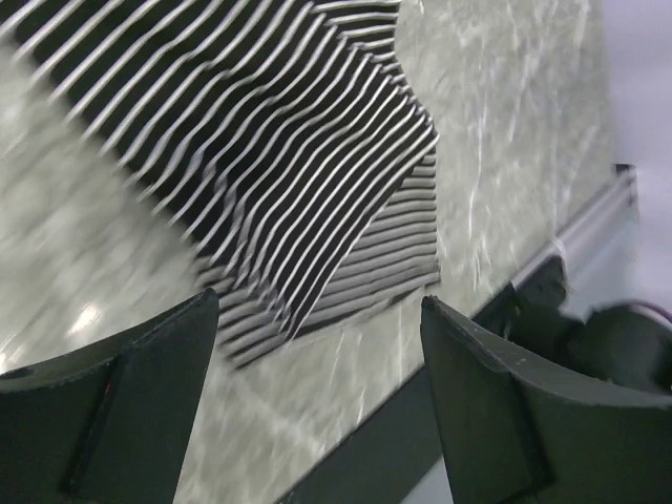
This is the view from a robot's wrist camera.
Q1. depth of pixel (238, 101)
In cm, please.
A1. About 24.2 cm

Q2. depth of pixel (480, 269)
In cm, please.
A2. About 41.0 cm

Q3. depth of pixel (176, 281)
In cm, please.
A3. About 24.9 cm

